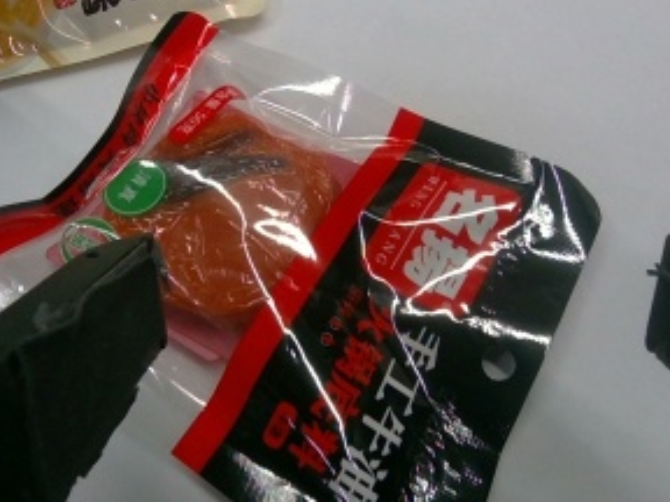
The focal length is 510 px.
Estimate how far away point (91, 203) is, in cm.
13.7
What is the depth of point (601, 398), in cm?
12.7
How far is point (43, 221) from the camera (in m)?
0.138
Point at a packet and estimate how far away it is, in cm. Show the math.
Position in the image: (373, 310)
Opposite edges: (54, 189), (530, 389)
Size in pixels = sqrt((530 - 54)^2 + (389 - 189)^2) = 516 px
Actual size: about 13.9 cm
Depth = focal length * actual size / size in pixels = 510 * 13.9 / 516 = 13.7 cm
